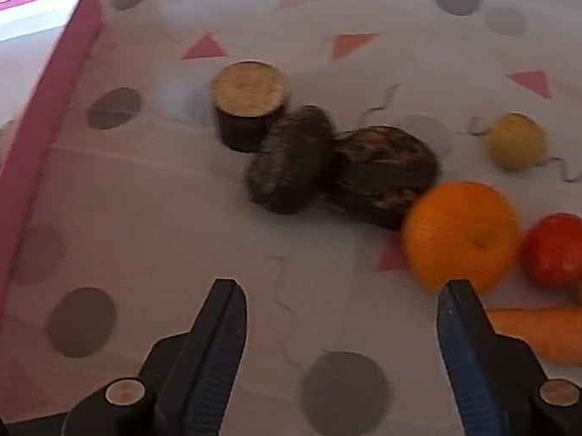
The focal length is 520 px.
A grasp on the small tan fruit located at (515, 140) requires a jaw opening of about 0.026 m.
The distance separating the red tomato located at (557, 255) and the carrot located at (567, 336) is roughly 0.031 m.
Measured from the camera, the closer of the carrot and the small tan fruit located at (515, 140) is the carrot.
